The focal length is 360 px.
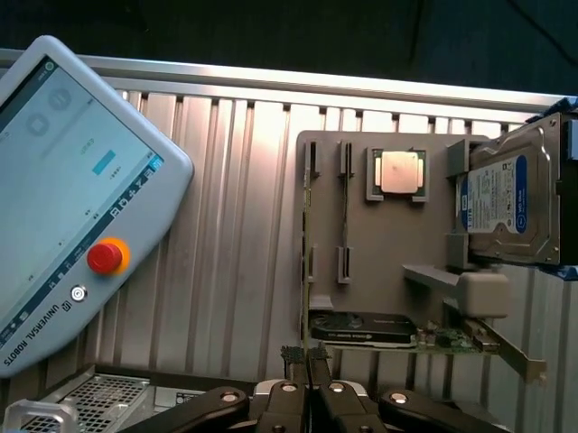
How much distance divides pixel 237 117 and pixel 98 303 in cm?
24.1

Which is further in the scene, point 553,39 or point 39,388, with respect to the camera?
point 553,39

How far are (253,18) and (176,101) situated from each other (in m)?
1.070

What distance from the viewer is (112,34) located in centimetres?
128.0

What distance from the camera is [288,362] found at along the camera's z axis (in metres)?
0.123

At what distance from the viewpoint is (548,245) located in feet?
0.774

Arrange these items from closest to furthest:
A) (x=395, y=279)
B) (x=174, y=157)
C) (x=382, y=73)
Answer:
(x=174, y=157) < (x=395, y=279) < (x=382, y=73)

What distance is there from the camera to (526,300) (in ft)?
1.250

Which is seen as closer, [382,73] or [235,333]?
[235,333]

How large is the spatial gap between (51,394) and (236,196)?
0.245 m

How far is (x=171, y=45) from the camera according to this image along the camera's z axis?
4.186 ft

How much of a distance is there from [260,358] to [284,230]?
139 mm

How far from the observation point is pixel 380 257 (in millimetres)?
376

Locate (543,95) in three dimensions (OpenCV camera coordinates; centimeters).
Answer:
(28.2, -13.9, 38.9)

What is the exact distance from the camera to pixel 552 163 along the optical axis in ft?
0.769

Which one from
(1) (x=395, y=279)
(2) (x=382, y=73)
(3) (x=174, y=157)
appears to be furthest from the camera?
(2) (x=382, y=73)

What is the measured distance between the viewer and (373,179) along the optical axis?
1.210 feet

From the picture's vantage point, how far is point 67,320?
0.350 m

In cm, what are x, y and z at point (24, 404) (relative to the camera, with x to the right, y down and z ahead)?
(-18.7, 13.1, 25.0)

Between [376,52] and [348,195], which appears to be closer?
[348,195]

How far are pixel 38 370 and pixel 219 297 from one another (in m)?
0.217

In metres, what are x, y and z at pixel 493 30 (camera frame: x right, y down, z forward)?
(0.745, -0.692, 1.276)
